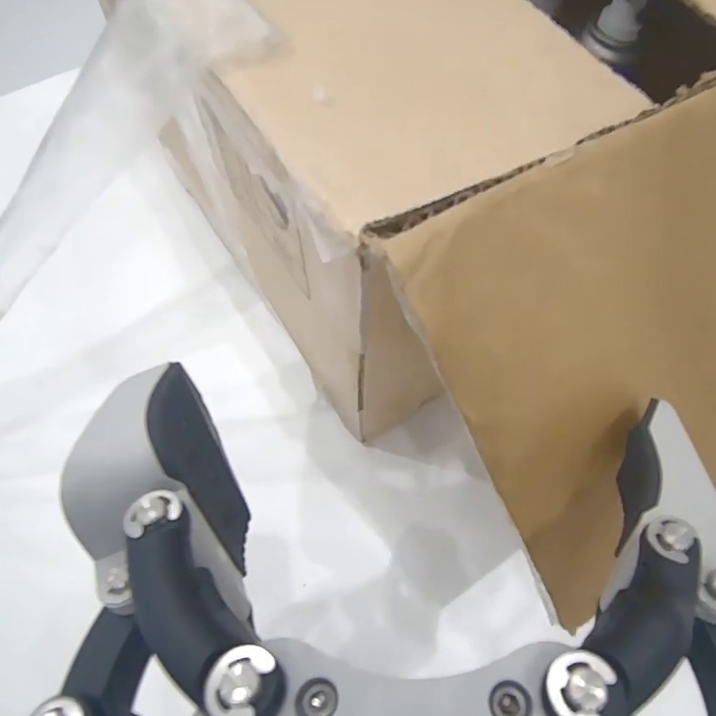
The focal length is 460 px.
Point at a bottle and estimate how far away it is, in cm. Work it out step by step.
Location: (611, 38)
Endpoints: (587, 27), (638, 35)
Apparent size = √((638 − 587)² + (35 − 27)²) = 52 px
Actual size ≈ 2.7 cm
Depth = focal length × actual size / apparent size = 460 × 2.7 / 52 = 23.9 cm
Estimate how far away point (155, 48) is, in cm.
12.2
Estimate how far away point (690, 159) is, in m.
0.128
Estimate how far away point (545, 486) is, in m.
0.129
